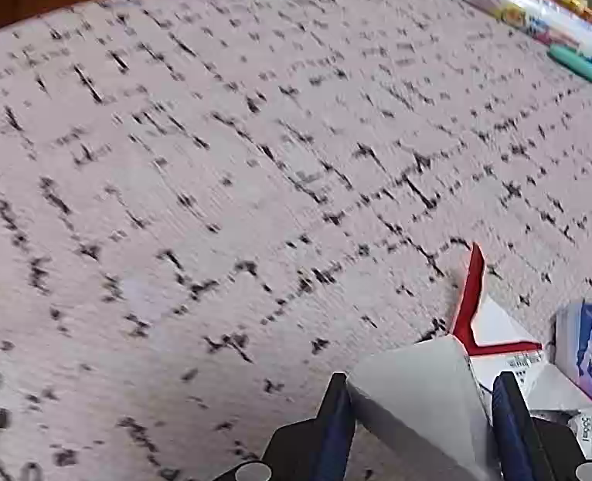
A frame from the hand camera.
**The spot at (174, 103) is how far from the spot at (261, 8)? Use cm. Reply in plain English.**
In the real scene, the spot at (261, 8) and the spot at (174, 103) are separated by 14.0 centimetres, point to point.

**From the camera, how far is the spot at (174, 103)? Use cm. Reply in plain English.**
In camera coordinates, the spot at (174, 103) has a depth of 22.5 centimetres.

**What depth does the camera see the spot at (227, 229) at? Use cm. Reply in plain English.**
Seen from the camera, the spot at (227, 229) lies at a depth of 18.1 centimetres.

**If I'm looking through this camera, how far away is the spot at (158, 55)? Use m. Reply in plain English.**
Measured from the camera, the spot at (158, 55) is 0.251 metres away.

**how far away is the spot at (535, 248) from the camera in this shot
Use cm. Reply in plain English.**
The depth of the spot at (535, 248) is 21.5 centimetres.

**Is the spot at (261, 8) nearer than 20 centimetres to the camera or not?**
no

